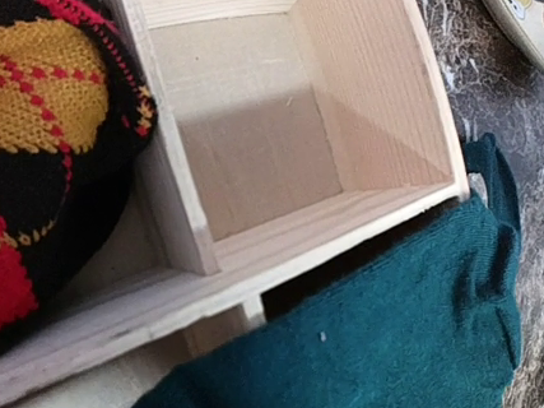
Question: Is the surface at (502,376) nearer to the camera than the surface at (7,376), or the other way round?
Answer: the surface at (7,376)

Question: What's the 3D distance the surface at (502,376) to the surface at (0,298)? A rough figure will do.
Answer: 0.14 m

Question: Would you say the surface at (399,407) is behind the surface at (0,298), depth-wise, from the camera's view? Write 1 for yes and 0 for no.
Answer: 1

Question: Find the depth of the surface at (440,63). A rough figure will do.
Answer: 0.21 m

Question: Which one is closer up, the surface at (87,147) or the surface at (152,244)?
Answer: the surface at (87,147)

Question: Distance of the surface at (87,147) relative to the surface at (152,244)? A rough figure will do.
Answer: 0.04 m

